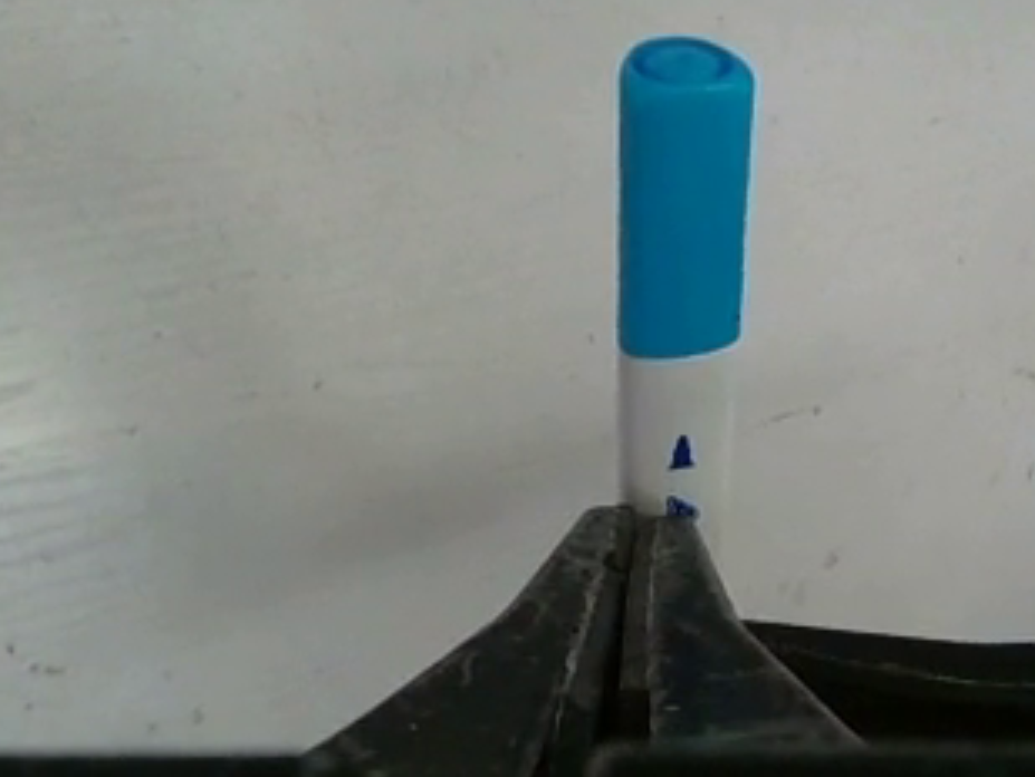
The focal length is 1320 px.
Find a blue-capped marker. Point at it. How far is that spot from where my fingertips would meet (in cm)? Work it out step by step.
Where the fingertips would meet: pixel (637, 543), depth ≈ 14.9 cm
Blue-capped marker: pixel (684, 88), depth ≈ 11.3 cm
Ahead = object depth − fingertip depth = 11.3 − 14.9 = -3.6 cm
Right of the fingertips ≈ 0.5 cm
Down from the fingertips ≈ -4.3 cm
Straight-line distance = √(ahead² + right² + down²) = √((-3.6)² + 0.5² + (-4.3)²) = 5.6 cm
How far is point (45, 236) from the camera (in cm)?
23.3
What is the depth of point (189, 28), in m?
0.242
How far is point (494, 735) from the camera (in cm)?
8.4
